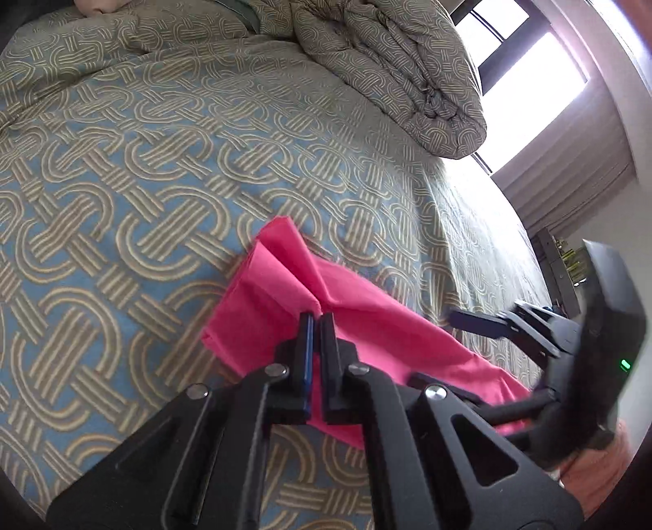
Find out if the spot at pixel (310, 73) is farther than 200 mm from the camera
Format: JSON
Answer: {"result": true}
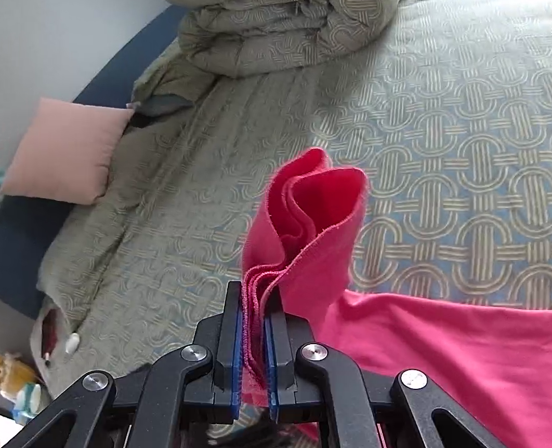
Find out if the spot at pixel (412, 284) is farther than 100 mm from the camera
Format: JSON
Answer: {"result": true}
